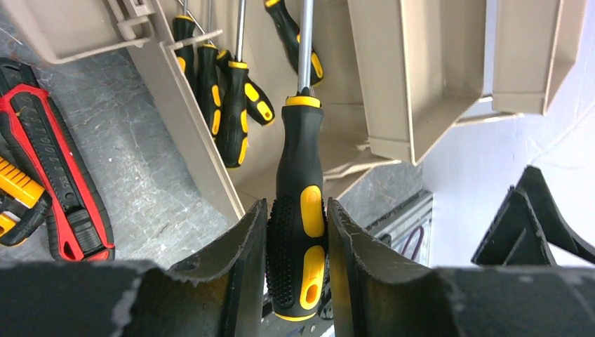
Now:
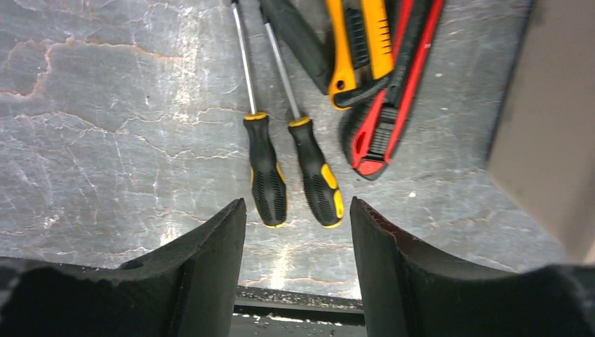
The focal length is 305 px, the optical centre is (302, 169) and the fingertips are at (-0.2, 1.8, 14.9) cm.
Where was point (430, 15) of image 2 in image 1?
[53, 132]
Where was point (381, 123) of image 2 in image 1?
[76, 228]
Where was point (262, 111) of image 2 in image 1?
out of view
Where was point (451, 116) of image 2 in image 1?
[147, 179]
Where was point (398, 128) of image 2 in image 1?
[97, 219]
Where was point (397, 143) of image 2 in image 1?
[108, 229]
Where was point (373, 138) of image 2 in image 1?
[79, 241]
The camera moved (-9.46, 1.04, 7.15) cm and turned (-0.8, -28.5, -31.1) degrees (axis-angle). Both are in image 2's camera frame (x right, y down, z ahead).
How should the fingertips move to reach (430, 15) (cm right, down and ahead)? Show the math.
Same point in image 1: (53, 132)
Lens distortion: small
With the camera's turn undone = (53, 132) rotated by (0.8, 28.5, 31.1) degrees = (280, 71)
Shift in x = 280 - 430 = -150 px
Pixels from centre = 280 - 302 = -22 px
Depth = (focal length * move right - pixels from centre * move ahead) / shift = (305 * (-9.46) - (-22) * 7.15) / (-150) = (-2885.3 - (-157.3)) / (-150) = -2728 / (-150) = 18.2 cm
Right of the camera = (x - centre x) * depth / focal length = (430 - 302) * 18.2 / 305 = 7.6 cm
Down from the camera = (y - centre y) * depth / focal length = (15 - 169) * 18.2 / 305 = -9.2 cm
From the fingertips = (right, down, depth) - fingertips = (7.6, -9.2, 18.2) - (-0.2, 1.8, 14.9) = (7.8, -11.0, 3.3) cm
Would closing now pinch that exact spot? no
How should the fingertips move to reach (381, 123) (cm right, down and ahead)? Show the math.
Same point in image 1: (76, 228)
Lens distortion: small
With the camera's turn undone = (76, 228) rotated by (0.8, 28.5, 31.1) degrees = (256, 148)
Shift in x = 256 - 381 = -125 px
Pixels from centre = 256 - 302 = -46 px
Depth = (focal length * move right - pixels from centre * move ahead) / shift = (305 * (-9.46) - (-46) * 7.15) / (-125) = (-2885.3 - (-328.9)) / (-125) = -2556.4 / (-125) = 20.5 cm
Right of the camera = (x - centre x) * depth / focal length = (381 - 302) * 20.5 / 305 = 5.3 cm
Down from the camera = (y - centre y) * depth / focal length = (123 - 169) * 20.5 / 305 = -3.1 cm
From the fingertips = (right, down, depth) - fingertips = (5.3, -3.1, 20.5) - (-0.2, 1.8, 14.9) = (5.5, -4.9, 5.6) cm
Would closing now pinch that exact spot? no
